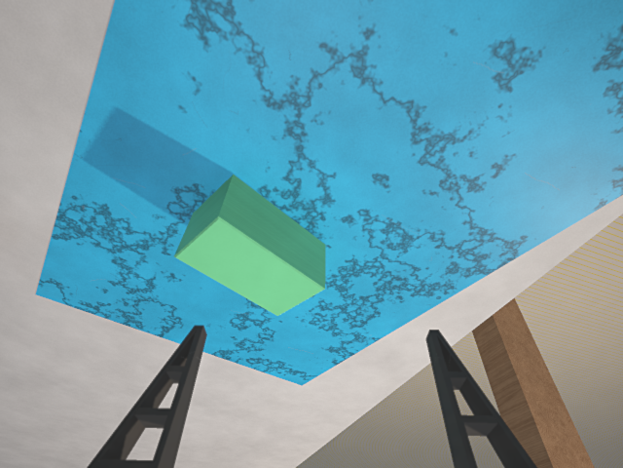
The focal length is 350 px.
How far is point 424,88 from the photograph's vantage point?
0.167 metres

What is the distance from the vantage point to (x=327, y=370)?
1.201 feet

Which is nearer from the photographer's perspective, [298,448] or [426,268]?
[426,268]

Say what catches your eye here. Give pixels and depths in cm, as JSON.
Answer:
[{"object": "block", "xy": [253, 249], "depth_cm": 19.0}]

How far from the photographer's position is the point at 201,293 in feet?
0.932

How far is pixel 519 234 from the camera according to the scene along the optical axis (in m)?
0.228

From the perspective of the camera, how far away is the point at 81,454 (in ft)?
2.021

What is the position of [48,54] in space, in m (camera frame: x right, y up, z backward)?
(-0.122, 0.083, -0.163)

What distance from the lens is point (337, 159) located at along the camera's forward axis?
19.5cm

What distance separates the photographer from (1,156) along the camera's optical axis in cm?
20.2

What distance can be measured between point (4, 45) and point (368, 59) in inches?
6.56

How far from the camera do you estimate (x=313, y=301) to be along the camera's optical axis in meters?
0.286

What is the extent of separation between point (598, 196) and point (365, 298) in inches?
6.42

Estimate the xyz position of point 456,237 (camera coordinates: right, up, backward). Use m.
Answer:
(0.095, -0.002, -0.232)

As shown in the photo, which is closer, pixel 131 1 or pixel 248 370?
pixel 131 1

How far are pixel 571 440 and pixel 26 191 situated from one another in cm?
156.5

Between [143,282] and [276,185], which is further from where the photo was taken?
[143,282]

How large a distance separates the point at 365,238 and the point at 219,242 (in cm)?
9.8
